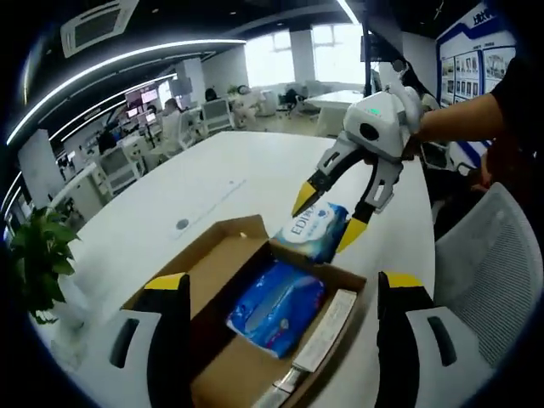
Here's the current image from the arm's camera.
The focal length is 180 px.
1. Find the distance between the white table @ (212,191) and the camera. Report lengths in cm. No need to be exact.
54
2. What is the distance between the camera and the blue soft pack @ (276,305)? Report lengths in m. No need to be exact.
0.20
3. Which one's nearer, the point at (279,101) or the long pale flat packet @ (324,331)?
long pale flat packet @ (324,331)
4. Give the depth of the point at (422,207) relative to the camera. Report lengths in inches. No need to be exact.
15
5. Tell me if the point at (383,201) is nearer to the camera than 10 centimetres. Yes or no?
No.
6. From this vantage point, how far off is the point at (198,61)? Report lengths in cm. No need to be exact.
465
